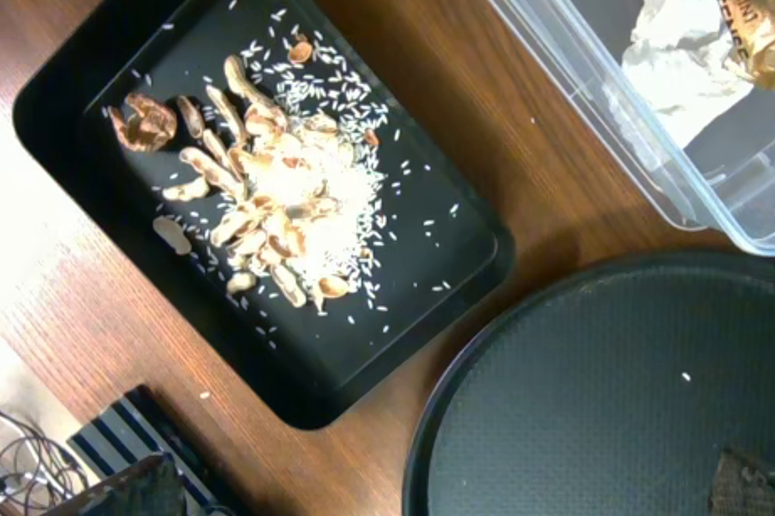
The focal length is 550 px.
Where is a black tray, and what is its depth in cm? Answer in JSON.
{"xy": [310, 367], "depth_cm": 38.1}
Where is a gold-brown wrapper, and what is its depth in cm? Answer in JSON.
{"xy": [765, 27], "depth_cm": 28.3}
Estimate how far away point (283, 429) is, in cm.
39.0
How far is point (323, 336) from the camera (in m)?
0.376
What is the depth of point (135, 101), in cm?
34.3
